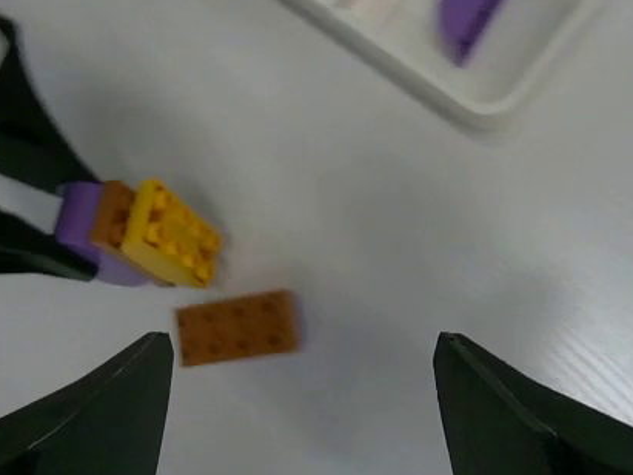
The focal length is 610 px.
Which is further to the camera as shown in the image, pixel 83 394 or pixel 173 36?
pixel 173 36

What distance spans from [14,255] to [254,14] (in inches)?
7.30

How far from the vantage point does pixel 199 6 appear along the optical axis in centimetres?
36.0

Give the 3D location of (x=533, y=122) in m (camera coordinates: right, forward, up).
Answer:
(0.105, 0.295, 0.055)

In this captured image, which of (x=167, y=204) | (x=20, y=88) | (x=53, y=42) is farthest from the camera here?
(x=53, y=42)

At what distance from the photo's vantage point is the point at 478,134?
30.2 centimetres

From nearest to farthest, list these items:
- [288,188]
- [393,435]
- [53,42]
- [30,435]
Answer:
1. [30,435]
2. [393,435]
3. [288,188]
4. [53,42]

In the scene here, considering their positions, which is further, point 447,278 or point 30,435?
point 447,278

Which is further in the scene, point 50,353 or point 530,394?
point 50,353

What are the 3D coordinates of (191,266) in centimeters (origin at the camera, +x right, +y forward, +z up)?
(-6.2, 30.0, -1.4)

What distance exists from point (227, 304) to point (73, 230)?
8.0cm

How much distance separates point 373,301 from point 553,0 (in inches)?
6.74

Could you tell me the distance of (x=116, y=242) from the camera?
0.27 m

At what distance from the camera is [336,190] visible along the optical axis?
321mm

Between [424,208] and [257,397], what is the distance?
0.433 ft

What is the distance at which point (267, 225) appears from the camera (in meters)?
0.33

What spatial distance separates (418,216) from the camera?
1.006 ft

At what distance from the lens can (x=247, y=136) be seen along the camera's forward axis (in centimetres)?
34.1

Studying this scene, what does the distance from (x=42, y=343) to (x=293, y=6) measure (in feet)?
0.81

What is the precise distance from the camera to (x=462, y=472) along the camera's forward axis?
12.3cm

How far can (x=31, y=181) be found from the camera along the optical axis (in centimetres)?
29.6

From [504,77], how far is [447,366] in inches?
8.08

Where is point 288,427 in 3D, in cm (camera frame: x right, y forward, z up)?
(-1.5, 31.4, -10.0)
